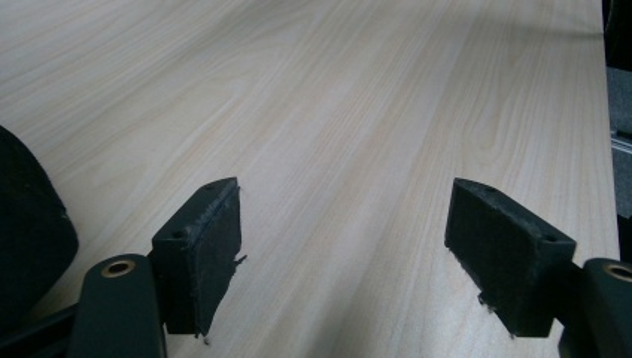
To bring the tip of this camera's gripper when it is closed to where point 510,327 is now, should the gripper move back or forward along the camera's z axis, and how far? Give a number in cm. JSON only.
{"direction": "back", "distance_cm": 3.9}

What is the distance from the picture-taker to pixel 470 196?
3.46 inches

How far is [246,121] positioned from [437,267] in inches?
5.38

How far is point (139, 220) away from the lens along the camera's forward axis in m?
0.158

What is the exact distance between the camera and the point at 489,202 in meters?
0.081

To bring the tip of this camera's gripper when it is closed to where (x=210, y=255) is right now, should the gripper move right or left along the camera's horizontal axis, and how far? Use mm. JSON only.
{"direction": "left", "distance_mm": 34}

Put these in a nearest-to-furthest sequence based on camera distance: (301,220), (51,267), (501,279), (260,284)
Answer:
1. (501,279)
2. (51,267)
3. (260,284)
4. (301,220)

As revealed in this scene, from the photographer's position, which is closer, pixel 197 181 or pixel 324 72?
pixel 197 181

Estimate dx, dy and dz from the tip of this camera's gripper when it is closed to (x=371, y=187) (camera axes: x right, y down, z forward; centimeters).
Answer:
(2.1, -0.3, 6.2)

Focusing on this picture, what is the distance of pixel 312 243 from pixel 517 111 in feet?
0.562

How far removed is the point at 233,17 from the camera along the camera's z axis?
0.279 meters

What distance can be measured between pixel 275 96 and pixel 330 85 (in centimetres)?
4.0

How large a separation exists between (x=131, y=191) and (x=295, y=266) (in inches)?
3.76

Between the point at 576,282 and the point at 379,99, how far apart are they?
17.2cm

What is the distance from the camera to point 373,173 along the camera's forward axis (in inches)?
7.13

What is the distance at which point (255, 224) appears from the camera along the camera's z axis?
0.524 ft

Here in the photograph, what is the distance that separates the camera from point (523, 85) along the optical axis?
23.6 cm

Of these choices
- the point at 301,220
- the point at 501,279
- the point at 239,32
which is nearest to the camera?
the point at 501,279

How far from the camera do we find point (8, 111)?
200 mm

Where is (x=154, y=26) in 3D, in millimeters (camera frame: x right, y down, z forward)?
(-134, -127, 267)

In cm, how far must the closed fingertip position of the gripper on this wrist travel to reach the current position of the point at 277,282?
5.5

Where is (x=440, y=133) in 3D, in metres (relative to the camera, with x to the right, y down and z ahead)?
(0.078, -0.029, 0.203)

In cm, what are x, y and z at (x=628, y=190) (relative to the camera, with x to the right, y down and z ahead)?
(101.3, 3.5, 104.4)

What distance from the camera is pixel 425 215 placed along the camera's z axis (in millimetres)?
166

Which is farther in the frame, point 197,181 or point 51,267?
point 197,181

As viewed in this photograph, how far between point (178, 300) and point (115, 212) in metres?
0.117

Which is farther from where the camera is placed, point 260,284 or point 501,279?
point 260,284
